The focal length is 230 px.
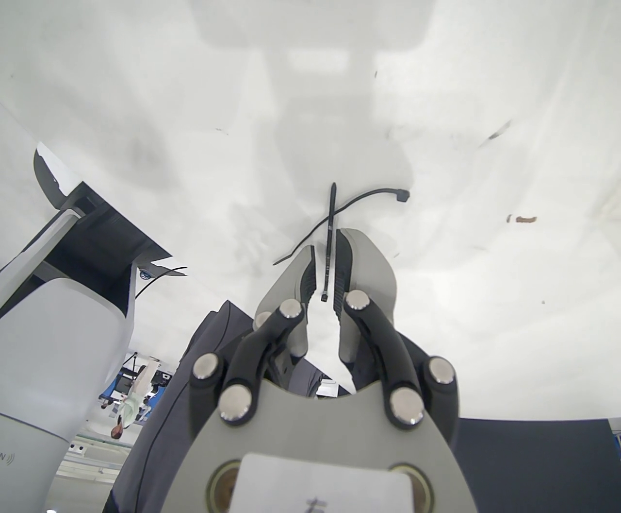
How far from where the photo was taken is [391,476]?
44 millimetres

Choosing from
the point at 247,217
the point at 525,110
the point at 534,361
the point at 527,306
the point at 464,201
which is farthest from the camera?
the point at 534,361

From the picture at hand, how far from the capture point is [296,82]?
75mm

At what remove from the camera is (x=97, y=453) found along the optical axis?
3284mm

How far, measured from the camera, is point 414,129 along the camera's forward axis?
0.080 m

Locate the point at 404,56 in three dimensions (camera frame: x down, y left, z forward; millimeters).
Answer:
(-54, -24, 66)

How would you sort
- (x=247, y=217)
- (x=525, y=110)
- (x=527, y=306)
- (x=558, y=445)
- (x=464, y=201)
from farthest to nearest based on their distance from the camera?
1. (x=558, y=445)
2. (x=527, y=306)
3. (x=247, y=217)
4. (x=464, y=201)
5. (x=525, y=110)

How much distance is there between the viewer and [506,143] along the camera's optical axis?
0.078 meters

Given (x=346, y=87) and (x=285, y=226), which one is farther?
(x=285, y=226)

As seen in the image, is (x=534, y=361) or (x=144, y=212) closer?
(x=144, y=212)

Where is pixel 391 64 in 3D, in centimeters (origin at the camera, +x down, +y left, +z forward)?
(-5.3, -2.1, 6.8)

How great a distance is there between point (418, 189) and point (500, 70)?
0.044 metres

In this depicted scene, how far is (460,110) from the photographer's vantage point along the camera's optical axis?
0.073 m

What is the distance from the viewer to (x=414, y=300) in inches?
6.23

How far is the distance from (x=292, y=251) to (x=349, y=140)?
73mm

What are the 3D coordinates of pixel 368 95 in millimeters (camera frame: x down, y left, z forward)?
(-48, -15, 75)

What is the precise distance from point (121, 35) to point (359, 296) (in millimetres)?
123

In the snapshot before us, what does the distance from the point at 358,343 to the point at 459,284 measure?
0.091 m

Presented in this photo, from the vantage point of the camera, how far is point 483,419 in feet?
1.438

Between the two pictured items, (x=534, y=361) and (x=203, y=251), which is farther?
(x=534, y=361)

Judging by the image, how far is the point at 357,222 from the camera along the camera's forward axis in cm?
11.4

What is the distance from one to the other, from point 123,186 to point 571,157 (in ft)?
0.660

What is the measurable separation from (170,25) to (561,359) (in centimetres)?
33.6
